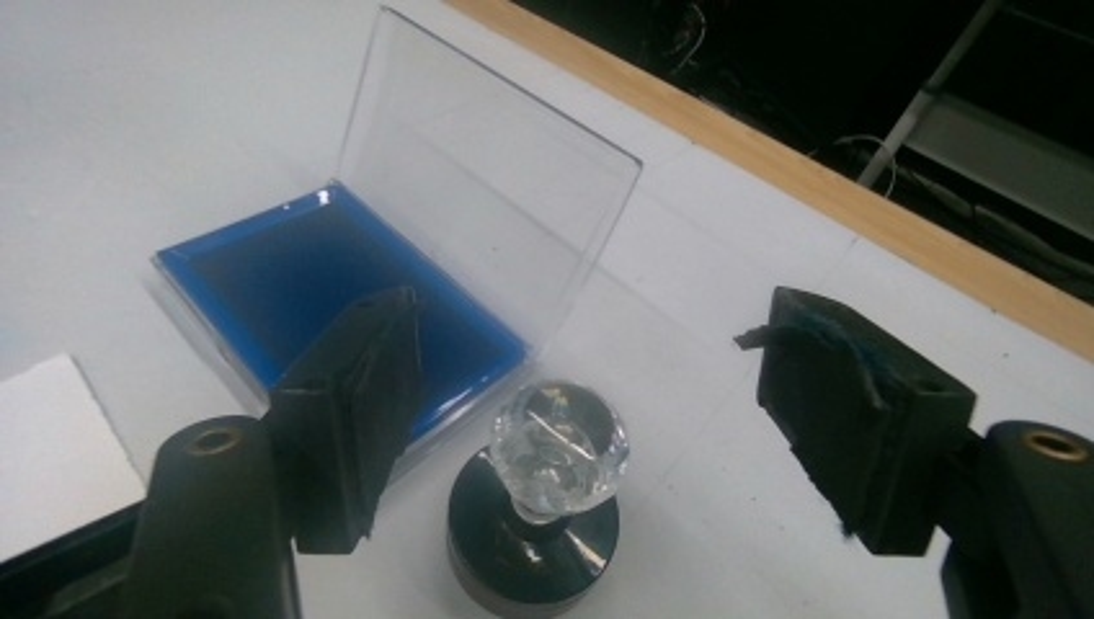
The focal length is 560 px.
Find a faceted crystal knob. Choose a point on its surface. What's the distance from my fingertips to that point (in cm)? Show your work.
Where the fingertips would meet: pixel (590, 341), depth: about 11.2 cm
Faceted crystal knob: pixel (561, 447), depth: about 13.3 cm
Forward = object depth - fingertip depth = 13.3 - 11.2 = 2.1 cm
Right of the fingertips: about -0.5 cm
Down from the fingertips: about 2.6 cm
Distance = sqrt(forward^2 + right^2 + down^2) = sqrt(2.1^2 + (-0.5)^2 + 2.6^2) = 3.4 cm
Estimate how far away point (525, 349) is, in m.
0.220
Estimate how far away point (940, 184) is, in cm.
144.9
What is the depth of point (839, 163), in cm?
163.3
